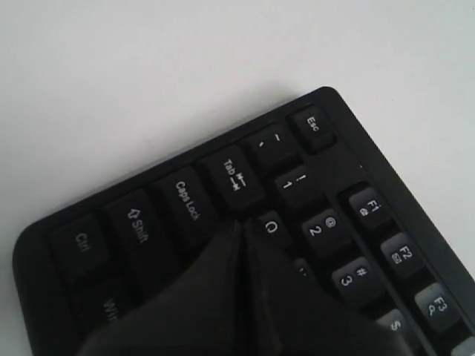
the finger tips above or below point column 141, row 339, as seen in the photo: above
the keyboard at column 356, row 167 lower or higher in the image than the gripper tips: higher
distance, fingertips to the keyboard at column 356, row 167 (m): 0.059
